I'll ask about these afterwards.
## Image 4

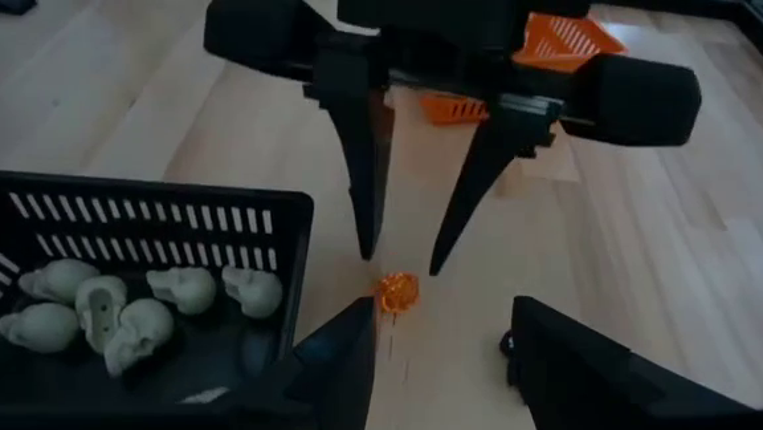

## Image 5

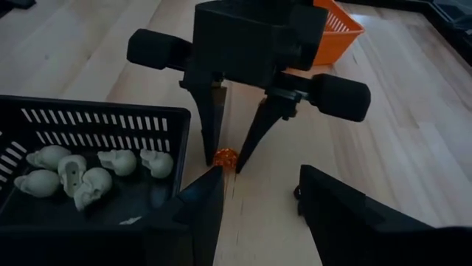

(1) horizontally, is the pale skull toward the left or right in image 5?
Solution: Left
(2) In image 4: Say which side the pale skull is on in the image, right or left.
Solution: Left
